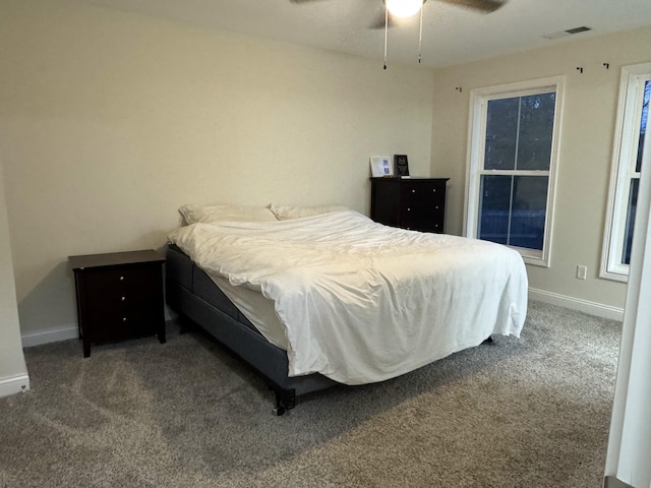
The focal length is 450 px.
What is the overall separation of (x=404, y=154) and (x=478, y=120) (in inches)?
34.0

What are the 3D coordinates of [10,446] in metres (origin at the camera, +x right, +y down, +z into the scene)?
(-1.44, 0.93, 2.04)

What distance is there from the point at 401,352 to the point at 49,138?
9.16 ft

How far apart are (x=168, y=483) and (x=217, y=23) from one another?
10.7 feet

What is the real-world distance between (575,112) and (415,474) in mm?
3528

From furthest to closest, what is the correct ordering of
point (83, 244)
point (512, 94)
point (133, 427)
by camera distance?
point (512, 94) > point (83, 244) > point (133, 427)

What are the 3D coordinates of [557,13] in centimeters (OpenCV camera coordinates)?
(168, -167, 324)

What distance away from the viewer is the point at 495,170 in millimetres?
4852

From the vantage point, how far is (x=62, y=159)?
3.20 m

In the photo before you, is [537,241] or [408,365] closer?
[408,365]

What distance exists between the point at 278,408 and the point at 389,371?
2.09 feet

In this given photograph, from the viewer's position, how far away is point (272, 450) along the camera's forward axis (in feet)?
6.70

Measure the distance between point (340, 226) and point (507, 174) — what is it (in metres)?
2.03

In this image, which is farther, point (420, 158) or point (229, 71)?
point (420, 158)

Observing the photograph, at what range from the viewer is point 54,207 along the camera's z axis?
3.22m

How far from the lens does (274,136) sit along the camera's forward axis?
4.13 m

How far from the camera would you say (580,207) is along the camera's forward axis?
13.3 ft

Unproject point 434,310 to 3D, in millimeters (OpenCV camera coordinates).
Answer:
(644, 392, 2633)

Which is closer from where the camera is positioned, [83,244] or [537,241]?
[83,244]

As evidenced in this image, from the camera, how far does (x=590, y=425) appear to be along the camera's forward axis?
2.26 m

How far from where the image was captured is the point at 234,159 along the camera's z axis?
393 cm

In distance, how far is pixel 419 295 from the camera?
2547 millimetres

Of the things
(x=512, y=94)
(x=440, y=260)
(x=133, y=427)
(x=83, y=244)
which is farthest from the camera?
(x=512, y=94)
